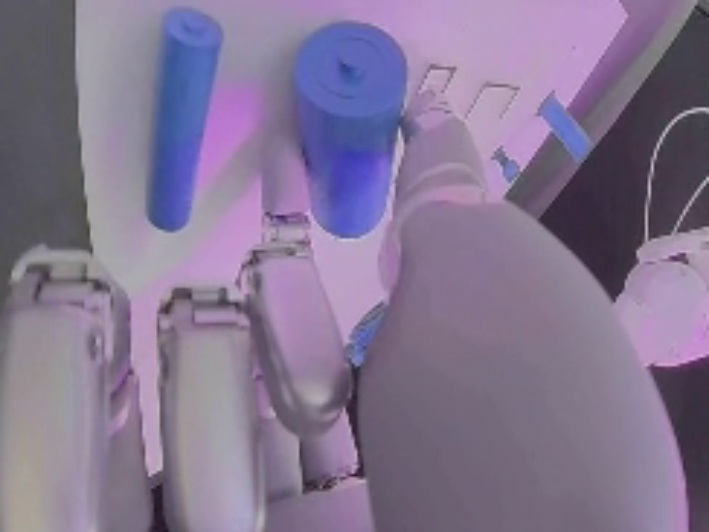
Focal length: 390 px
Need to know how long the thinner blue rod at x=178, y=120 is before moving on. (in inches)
2.0
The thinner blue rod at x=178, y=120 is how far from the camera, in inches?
3.4
